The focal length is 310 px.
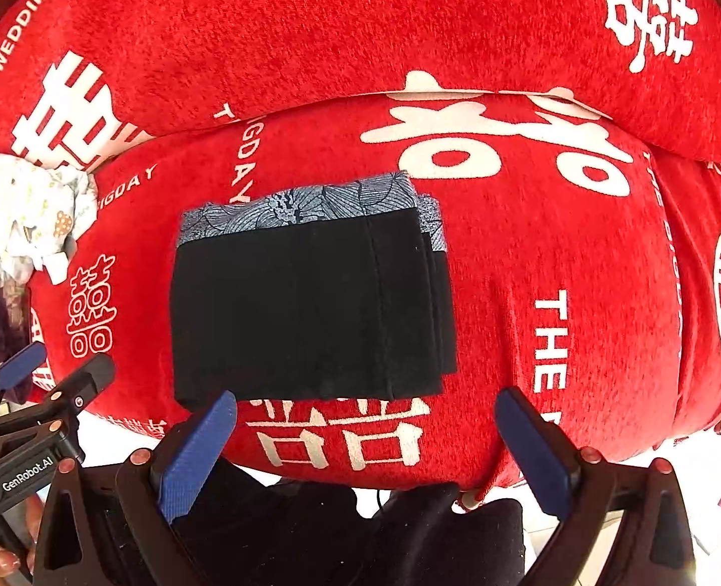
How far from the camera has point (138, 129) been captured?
1.197 ft

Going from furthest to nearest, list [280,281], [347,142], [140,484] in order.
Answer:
[347,142] > [280,281] > [140,484]

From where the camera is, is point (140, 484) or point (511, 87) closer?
point (140, 484)

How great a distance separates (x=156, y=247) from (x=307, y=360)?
33.0 cm

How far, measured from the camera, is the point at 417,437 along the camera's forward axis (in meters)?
0.300

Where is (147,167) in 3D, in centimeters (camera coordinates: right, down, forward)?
(-37.5, -22.2, 41.6)

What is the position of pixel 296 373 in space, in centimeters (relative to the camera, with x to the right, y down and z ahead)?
(-5.5, 6.9, 25.7)

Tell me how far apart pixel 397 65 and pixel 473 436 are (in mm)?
422

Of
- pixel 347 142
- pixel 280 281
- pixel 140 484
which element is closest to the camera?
pixel 140 484

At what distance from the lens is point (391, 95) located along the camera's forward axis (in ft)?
1.172

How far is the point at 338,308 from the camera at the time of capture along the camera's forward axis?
0.849 feet

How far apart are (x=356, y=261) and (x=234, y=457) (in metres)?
0.320

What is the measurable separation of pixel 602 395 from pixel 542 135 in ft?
1.085

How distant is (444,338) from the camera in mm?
257

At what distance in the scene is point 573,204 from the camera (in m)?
0.293

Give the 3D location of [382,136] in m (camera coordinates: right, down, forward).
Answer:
(0.026, -0.193, 0.346)

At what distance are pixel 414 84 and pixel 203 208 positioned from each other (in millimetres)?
283

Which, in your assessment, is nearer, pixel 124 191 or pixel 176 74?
pixel 176 74

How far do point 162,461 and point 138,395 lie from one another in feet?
1.498

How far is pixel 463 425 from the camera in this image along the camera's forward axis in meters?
0.290

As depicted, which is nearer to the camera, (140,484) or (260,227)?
(140,484)

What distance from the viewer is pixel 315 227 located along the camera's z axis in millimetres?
271

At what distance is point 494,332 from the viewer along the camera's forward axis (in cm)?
29.0
